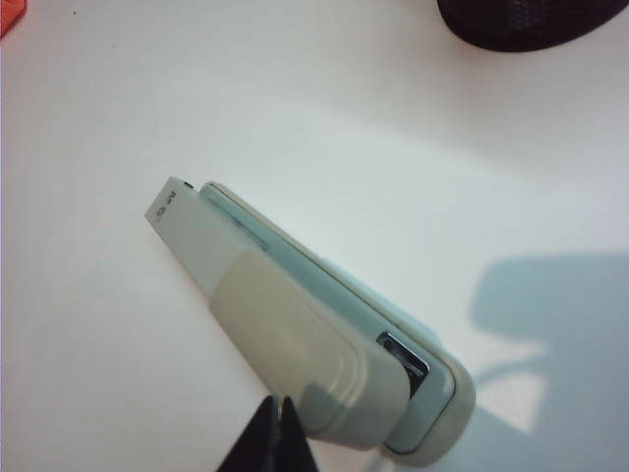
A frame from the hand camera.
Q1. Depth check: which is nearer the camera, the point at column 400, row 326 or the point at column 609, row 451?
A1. The point at column 609, row 451

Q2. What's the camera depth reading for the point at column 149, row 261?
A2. About 24.1 centimeters

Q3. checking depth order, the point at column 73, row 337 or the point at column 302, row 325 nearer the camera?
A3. The point at column 302, row 325

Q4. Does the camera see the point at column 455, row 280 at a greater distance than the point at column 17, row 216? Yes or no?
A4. No

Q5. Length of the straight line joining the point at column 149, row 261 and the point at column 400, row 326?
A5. About 14.5 centimeters

